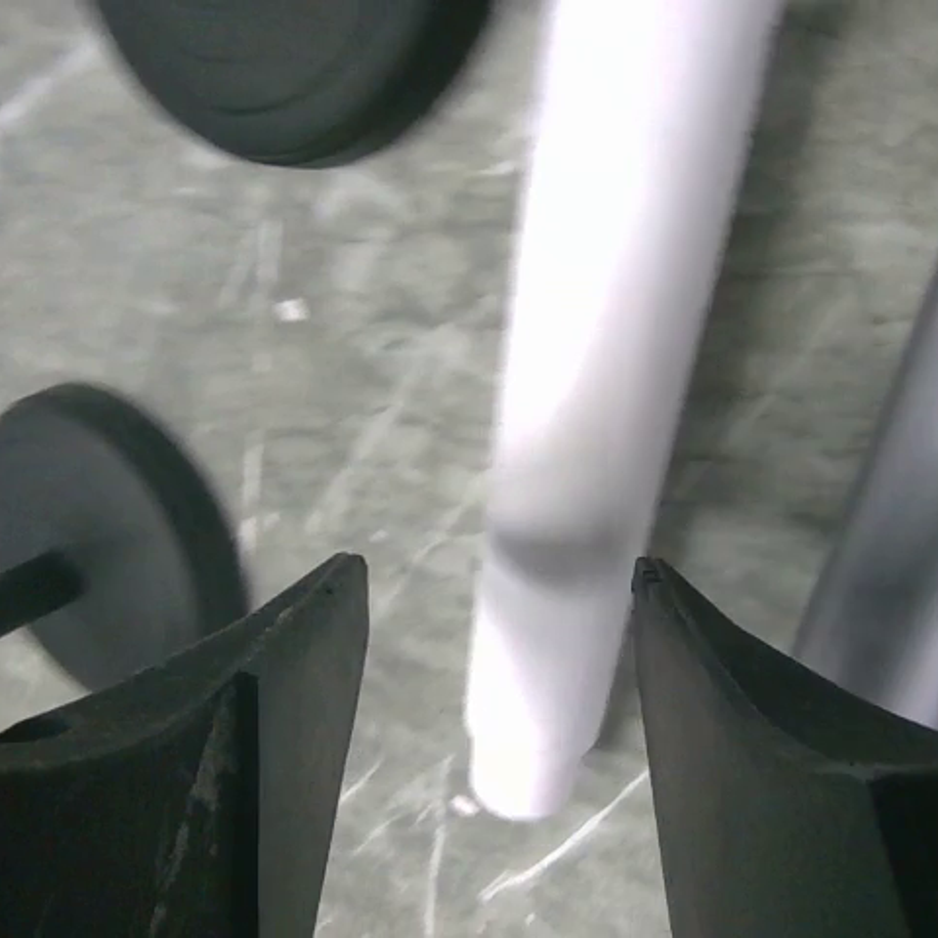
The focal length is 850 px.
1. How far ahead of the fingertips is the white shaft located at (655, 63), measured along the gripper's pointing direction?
1.5 in ahead.
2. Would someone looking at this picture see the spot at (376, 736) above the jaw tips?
No.
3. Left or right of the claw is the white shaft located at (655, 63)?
Right, no doubt.
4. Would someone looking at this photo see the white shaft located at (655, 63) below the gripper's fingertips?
No.
